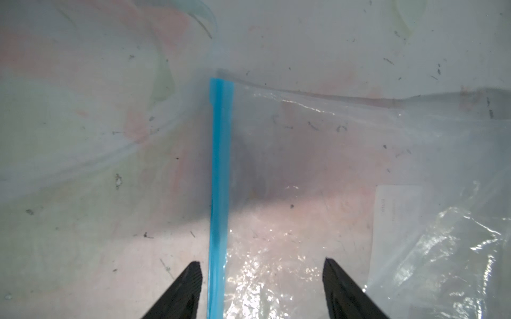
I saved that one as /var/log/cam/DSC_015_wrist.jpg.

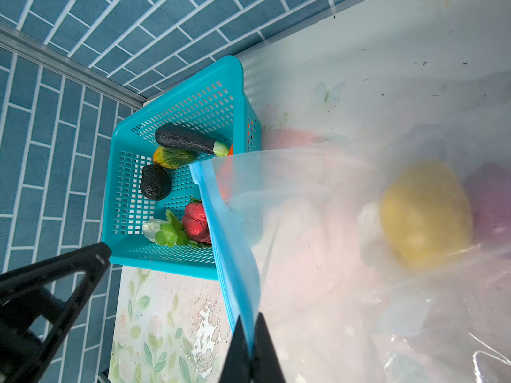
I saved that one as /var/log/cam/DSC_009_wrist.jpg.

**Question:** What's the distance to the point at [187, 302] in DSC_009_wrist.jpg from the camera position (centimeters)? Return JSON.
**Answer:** {"estimate_cm": 40.8}

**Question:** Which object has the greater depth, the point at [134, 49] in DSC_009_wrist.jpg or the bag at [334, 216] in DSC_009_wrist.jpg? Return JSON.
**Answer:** {"estimate": "point at [134, 49] in DSC_009_wrist.jpg"}

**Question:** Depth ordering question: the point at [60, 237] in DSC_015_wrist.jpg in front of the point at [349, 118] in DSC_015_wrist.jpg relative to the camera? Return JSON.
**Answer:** {"estimate": true}

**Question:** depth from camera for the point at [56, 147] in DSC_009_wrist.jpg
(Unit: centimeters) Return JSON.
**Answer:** {"estimate_cm": 49.9}

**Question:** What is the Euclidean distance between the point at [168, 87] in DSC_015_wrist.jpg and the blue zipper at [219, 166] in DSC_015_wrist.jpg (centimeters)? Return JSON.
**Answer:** {"estimate_cm": 5.6}

